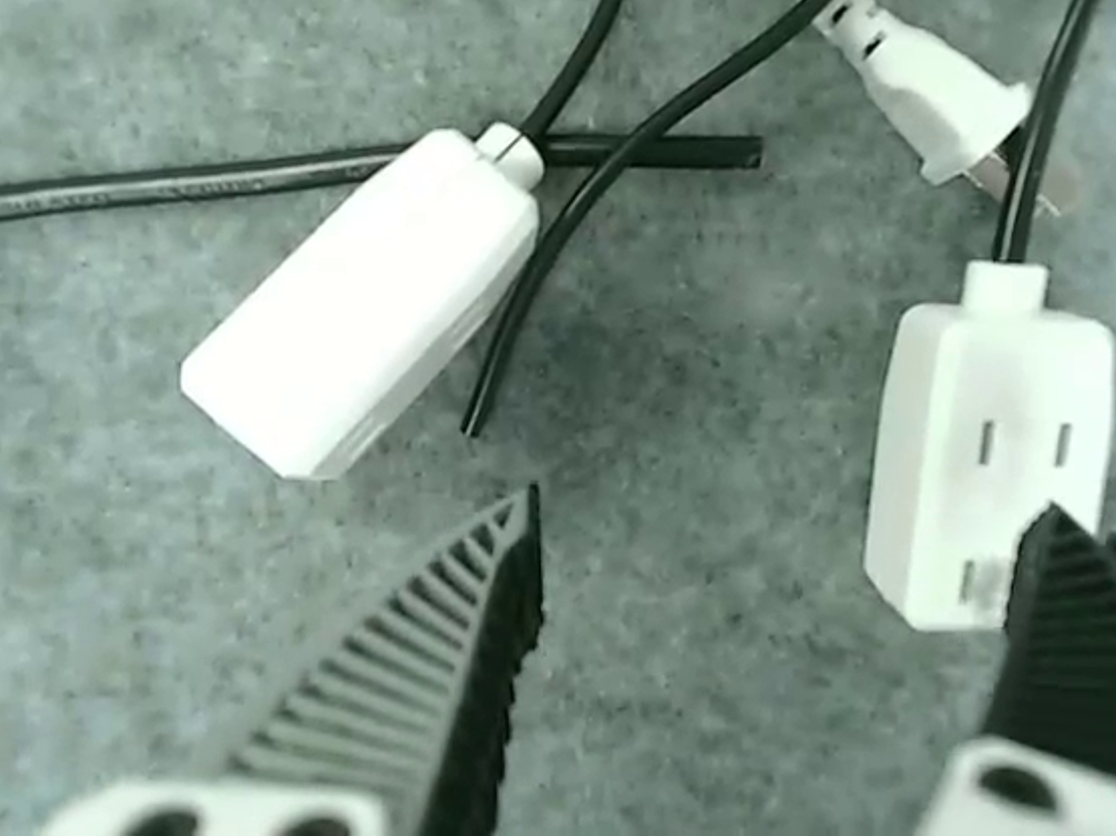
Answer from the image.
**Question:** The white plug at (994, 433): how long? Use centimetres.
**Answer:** 5.5 cm

